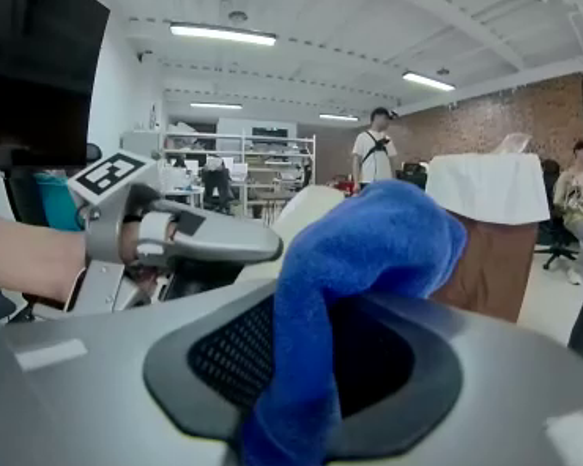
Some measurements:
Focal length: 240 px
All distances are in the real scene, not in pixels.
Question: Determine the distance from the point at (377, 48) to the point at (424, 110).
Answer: A string stretched from the point at (377, 48) to the point at (424, 110) would measure 2.4 m.

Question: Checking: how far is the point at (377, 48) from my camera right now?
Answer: The range from the camera to the point at (377, 48) is 2.7 m.

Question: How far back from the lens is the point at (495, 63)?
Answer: From the viewpoint of this photo, the point at (495, 63) is 2.4 m away.

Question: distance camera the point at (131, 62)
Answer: From the lens, the point at (131, 62) is about 2.5 m away.

